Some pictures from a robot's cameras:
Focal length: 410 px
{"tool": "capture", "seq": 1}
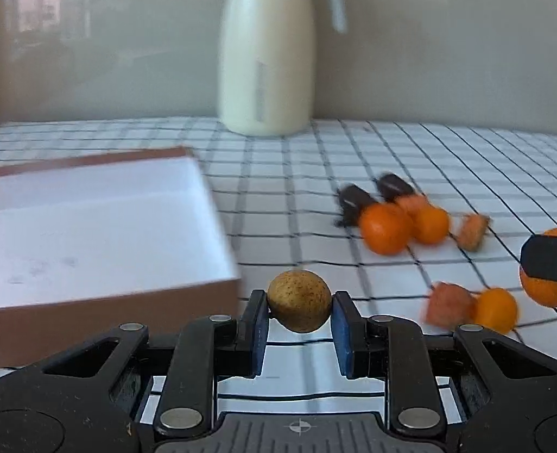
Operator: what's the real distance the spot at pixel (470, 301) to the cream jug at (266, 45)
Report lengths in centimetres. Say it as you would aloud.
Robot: forty centimetres
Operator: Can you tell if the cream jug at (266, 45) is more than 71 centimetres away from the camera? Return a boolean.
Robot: false
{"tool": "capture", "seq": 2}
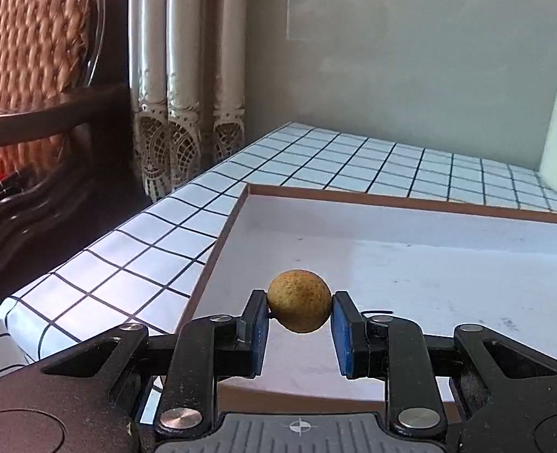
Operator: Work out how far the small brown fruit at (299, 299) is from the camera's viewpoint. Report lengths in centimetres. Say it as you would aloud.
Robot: fourteen centimetres
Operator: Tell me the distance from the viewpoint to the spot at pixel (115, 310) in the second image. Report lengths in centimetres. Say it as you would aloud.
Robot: twenty-seven centimetres
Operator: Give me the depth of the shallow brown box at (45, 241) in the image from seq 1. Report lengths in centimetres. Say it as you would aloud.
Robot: thirty centimetres
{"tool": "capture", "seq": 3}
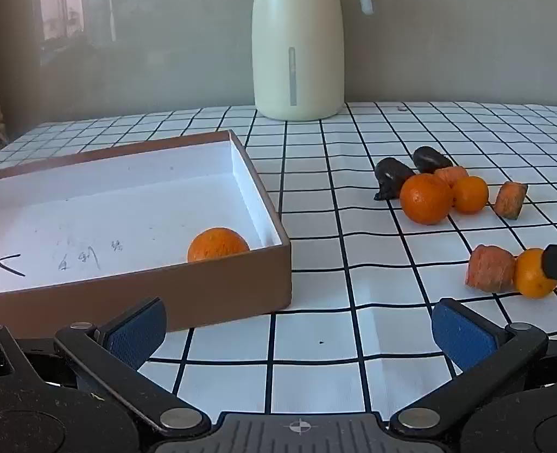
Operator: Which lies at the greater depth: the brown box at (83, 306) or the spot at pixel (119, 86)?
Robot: the spot at pixel (119, 86)
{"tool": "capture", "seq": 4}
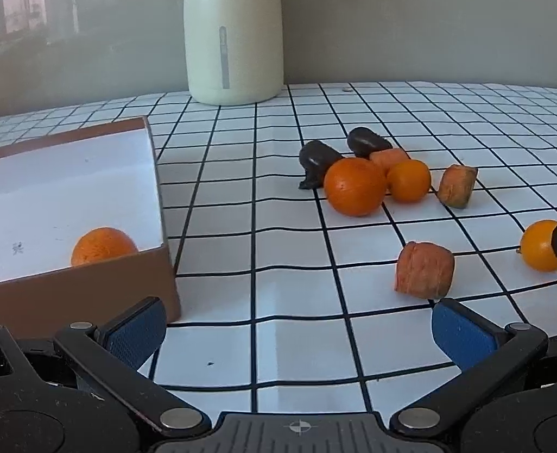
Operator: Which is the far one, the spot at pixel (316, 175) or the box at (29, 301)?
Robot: the spot at pixel (316, 175)
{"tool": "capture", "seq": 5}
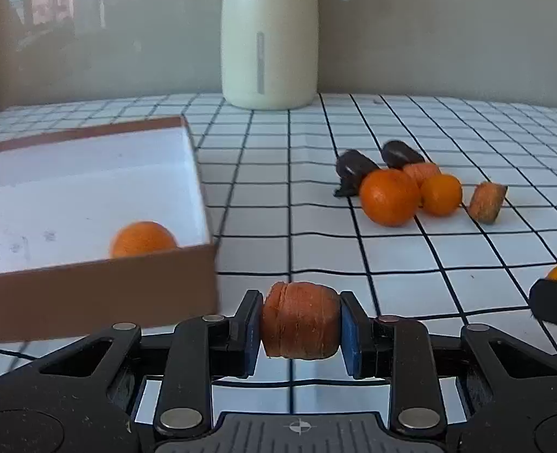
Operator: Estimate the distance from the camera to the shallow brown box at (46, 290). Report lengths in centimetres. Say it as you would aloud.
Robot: seventeen centimetres
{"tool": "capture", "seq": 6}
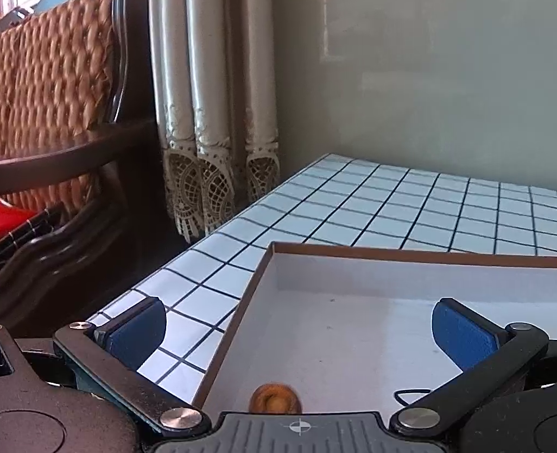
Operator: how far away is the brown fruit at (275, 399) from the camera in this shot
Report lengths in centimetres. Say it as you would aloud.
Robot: twenty centimetres
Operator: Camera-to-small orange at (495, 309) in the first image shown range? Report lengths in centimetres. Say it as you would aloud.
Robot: twenty-two centimetres
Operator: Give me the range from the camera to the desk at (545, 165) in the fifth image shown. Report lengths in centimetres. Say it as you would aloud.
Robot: thirty-eight centimetres
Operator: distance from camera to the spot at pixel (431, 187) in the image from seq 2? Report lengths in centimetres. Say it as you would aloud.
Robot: forty-eight centimetres
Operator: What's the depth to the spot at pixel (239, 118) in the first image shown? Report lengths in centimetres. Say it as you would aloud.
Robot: fifty-four centimetres
